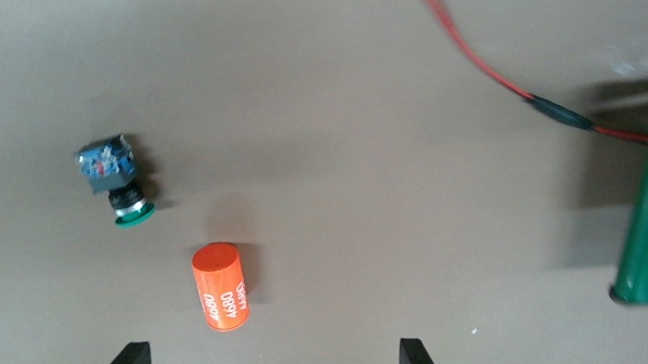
**Question:** Q: Based on the wrist camera image, which vertical direction must the end effector shift to point directly at the green-capped push-button at (118, 183)?
**Answer:** Up.

**Question:** Quick one: is the green-capped push-button at (118, 183) leftward of the tool tip?
**Answer:** Yes.

**Question:** For this image, determine the depth of the green-capped push-button at (118, 183). Round it.
**Answer:** ~36 centimeters.

